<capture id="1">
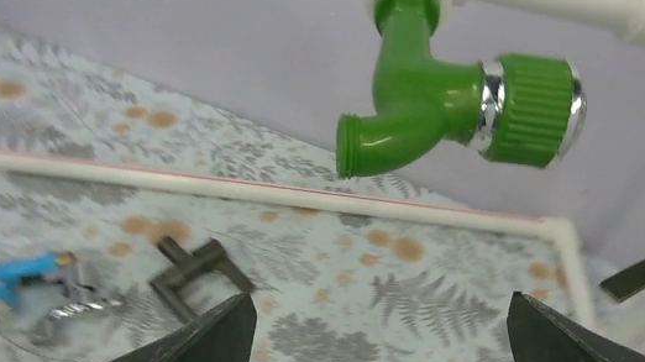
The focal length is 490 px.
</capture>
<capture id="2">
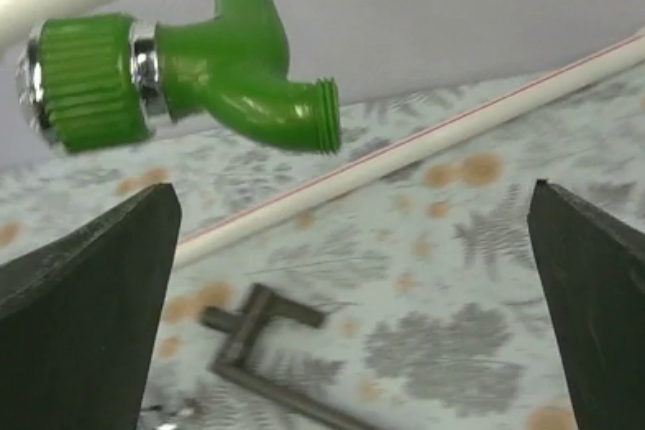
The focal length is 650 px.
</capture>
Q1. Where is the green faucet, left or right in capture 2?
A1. left

